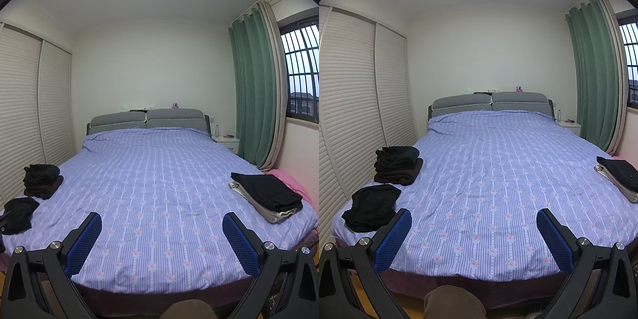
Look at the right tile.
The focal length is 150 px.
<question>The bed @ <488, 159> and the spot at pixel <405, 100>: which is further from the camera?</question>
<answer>That would be the spot at pixel <405, 100>.</answer>
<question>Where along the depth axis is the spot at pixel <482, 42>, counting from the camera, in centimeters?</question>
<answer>Approximately 193.4 centimeters.</answer>
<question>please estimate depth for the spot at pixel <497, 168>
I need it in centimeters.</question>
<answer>Around 75.4 centimeters.</answer>
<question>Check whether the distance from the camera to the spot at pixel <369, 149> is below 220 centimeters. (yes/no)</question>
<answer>Yes</answer>
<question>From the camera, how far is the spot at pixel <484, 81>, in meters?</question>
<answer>2.202 meters or so.</answer>
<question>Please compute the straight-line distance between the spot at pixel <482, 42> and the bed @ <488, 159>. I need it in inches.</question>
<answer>I get 87.1 inches.</answer>
